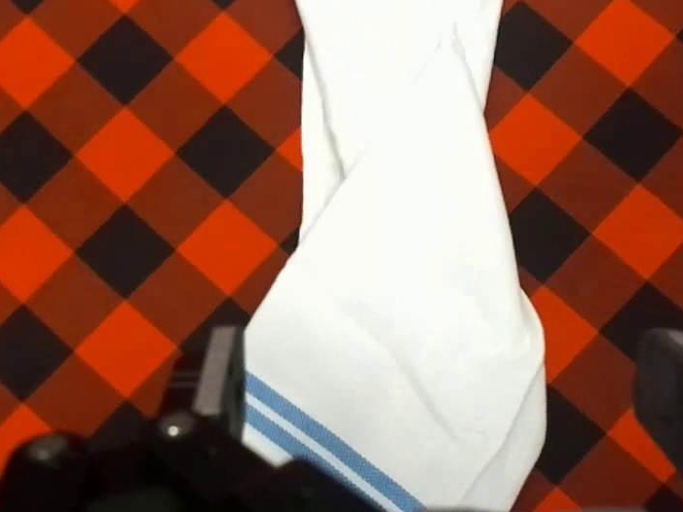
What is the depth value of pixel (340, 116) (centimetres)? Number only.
40.4

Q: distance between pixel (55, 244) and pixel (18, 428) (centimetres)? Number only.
10.6

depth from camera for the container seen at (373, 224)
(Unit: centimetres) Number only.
Not in frame

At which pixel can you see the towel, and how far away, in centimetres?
(399, 243), 39.2cm

